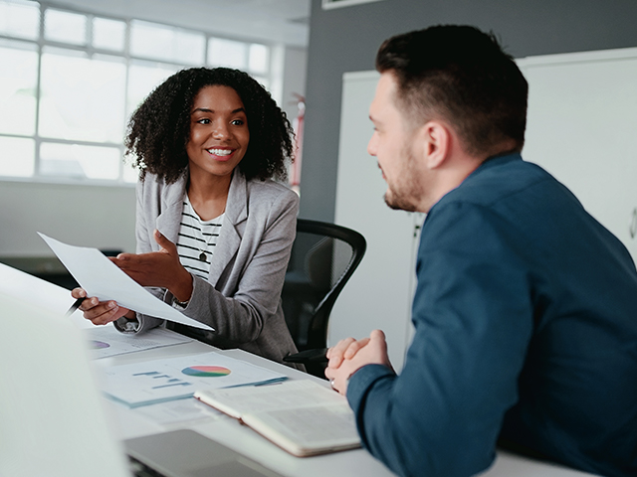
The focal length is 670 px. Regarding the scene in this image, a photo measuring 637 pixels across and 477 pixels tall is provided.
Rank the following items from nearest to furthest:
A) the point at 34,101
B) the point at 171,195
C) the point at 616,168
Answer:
the point at 171,195
the point at 616,168
the point at 34,101

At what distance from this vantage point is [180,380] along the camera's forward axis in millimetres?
1257

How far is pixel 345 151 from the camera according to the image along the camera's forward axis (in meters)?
4.33

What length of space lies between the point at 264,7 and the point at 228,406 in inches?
256

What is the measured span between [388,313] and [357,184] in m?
0.84

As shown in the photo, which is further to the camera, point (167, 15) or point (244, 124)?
point (167, 15)

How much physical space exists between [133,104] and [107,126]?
1.44ft

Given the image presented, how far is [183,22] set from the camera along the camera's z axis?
8.11m

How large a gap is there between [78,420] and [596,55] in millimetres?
3204

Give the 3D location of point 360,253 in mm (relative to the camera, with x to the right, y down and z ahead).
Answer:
(130, 47, 2066)

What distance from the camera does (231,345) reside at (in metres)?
1.81

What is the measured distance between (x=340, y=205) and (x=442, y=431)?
3.59 metres

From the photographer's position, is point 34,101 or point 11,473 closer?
point 11,473

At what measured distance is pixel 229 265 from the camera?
6.25 ft

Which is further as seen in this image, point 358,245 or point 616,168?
point 616,168

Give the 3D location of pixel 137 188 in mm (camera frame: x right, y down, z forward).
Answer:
(-567, -158, 2117)

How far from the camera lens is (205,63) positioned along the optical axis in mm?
8711

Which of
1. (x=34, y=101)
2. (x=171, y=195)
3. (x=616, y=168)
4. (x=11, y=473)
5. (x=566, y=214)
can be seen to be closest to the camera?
(x=11, y=473)

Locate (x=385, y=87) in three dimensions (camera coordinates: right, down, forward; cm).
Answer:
(10, -23, 102)

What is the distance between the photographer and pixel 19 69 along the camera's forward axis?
24.3 ft

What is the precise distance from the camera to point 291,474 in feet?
2.88

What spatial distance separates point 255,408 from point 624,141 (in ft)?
8.56

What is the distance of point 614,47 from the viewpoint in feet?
10.8
